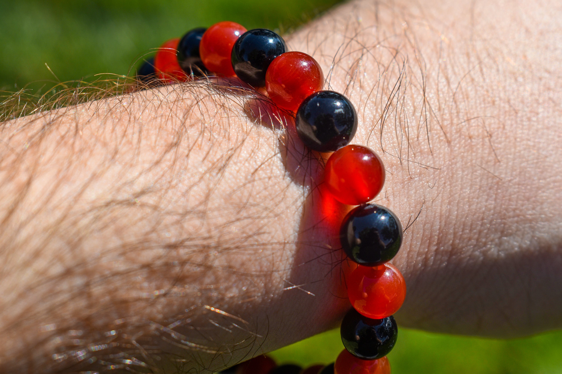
Question: Find the distance between the red bead near (x=354, y=175) and the camera.
Answer: The red bead near (x=354, y=175) sits about 11.7 centimeters away.

Question: Find the distance between the point at (x=208, y=232) and the camera.
Answer: The point at (x=208, y=232) sits about 11.5 centimeters away.

Question: Find the distance between the black tourmaline bead near (x=371, y=235) and the camera.
Answer: The black tourmaline bead near (x=371, y=235) sits about 11.7 centimeters away.

Question: Find the distance between the point at (x=367, y=59) and the camera.
Answer: The point at (x=367, y=59) sits about 14.8 centimeters away.

Question: Find the distance between the point at (x=558, y=157) and the camera.
Answer: The point at (x=558, y=157) sits about 13.9 centimeters away.

Question: Find the distance between the point at (x=368, y=25) and the camera.
Answer: The point at (x=368, y=25) sits about 16.3 centimeters away.

Question: The point at (x=208, y=232) is how far from the point at (x=558, y=157)?
Answer: Approximately 8.2 centimeters.

